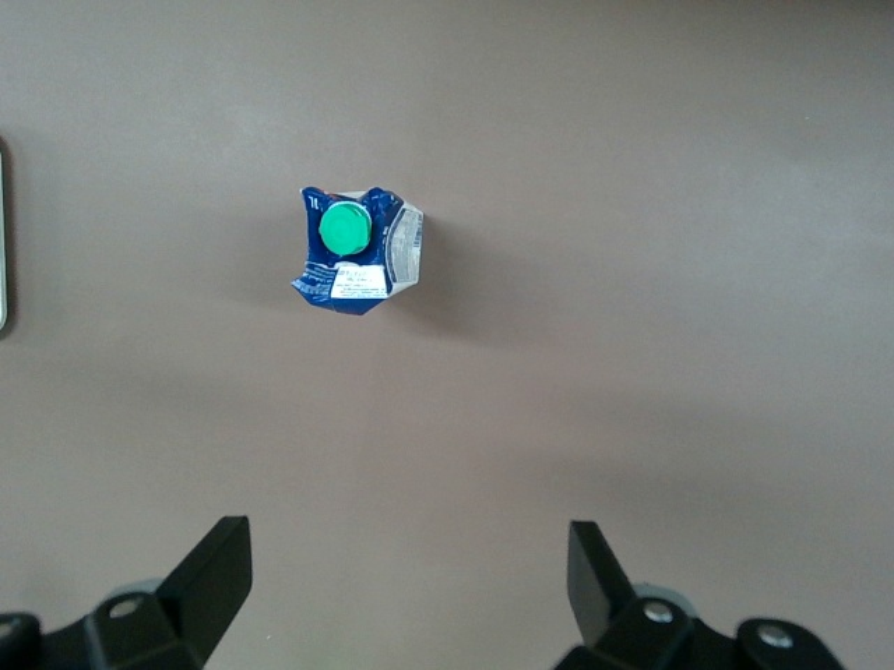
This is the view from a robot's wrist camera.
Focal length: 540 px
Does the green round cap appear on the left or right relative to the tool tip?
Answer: Left.
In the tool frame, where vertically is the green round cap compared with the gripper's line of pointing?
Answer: Up: 10.8cm.
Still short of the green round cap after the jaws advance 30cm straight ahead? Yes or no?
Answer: No.
